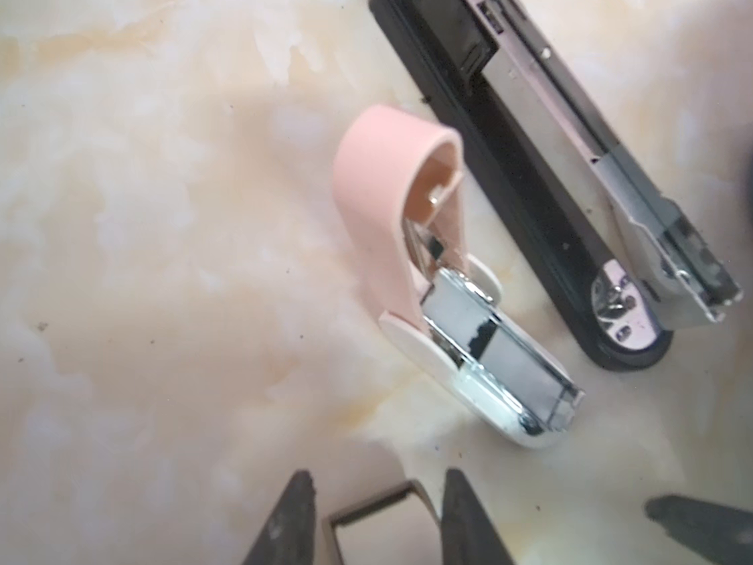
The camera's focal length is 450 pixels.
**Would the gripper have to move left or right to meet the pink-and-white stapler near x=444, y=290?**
From what I can see, right.

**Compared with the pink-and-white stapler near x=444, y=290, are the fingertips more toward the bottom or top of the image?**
The fingertips are nearer the bottom of the image than the pink-and-white stapler near x=444, y=290.

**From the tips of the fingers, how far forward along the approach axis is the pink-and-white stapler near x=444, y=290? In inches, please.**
Roughly 1.7 inches ahead of the tips.

